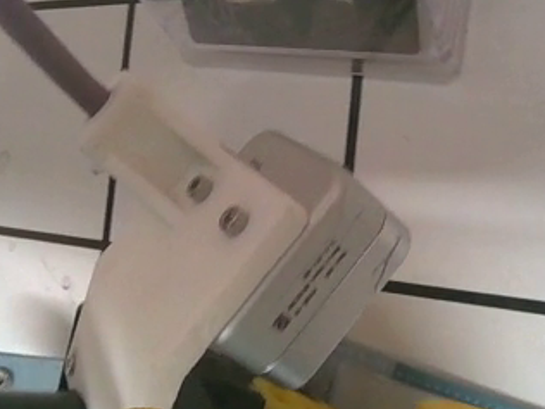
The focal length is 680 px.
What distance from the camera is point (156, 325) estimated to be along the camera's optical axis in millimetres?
127

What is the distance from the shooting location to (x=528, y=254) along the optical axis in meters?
0.201

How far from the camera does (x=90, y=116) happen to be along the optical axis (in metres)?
0.146

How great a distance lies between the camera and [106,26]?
27.9 cm

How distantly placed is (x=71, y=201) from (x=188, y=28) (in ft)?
0.296

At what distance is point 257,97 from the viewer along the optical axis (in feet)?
0.803

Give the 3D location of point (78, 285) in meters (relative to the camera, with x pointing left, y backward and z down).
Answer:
(0.079, -0.277, 0.033)

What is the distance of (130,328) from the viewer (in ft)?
0.437

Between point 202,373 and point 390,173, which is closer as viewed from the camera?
point 202,373

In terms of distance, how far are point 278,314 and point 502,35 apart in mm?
129

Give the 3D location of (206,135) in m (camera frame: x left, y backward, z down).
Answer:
(0.014, -0.147, -0.015)

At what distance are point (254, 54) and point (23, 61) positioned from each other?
0.118m

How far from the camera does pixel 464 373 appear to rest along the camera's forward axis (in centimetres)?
20.7

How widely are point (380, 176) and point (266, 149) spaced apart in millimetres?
88

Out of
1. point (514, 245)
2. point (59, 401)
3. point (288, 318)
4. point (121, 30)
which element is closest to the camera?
point (288, 318)

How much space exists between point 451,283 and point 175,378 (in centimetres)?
11.5

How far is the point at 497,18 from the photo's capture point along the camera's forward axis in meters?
0.208

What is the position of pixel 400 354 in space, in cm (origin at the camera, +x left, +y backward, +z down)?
(-4.1, -21.6, 4.7)

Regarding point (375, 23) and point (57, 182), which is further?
point (57, 182)

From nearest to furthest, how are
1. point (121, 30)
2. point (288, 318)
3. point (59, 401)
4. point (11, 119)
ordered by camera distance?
point (288, 318) → point (59, 401) → point (121, 30) → point (11, 119)

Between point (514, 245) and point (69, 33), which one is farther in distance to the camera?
point (69, 33)

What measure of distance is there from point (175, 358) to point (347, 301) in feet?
0.113

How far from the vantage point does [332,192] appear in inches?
4.91
